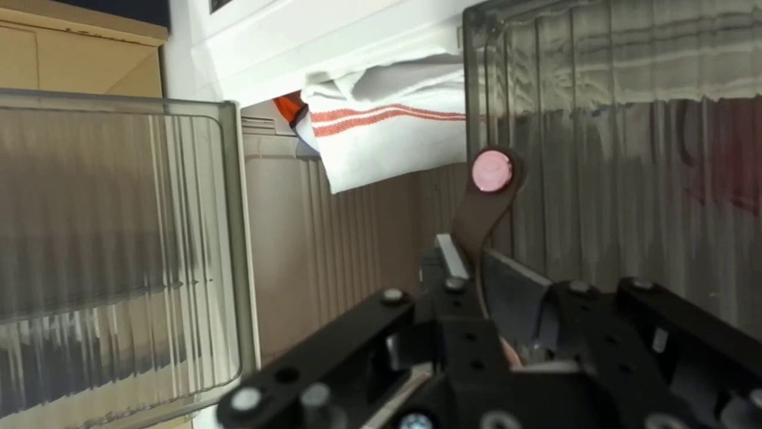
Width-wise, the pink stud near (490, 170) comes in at 1.5 centimetres.
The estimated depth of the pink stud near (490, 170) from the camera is 16.2 centimetres.
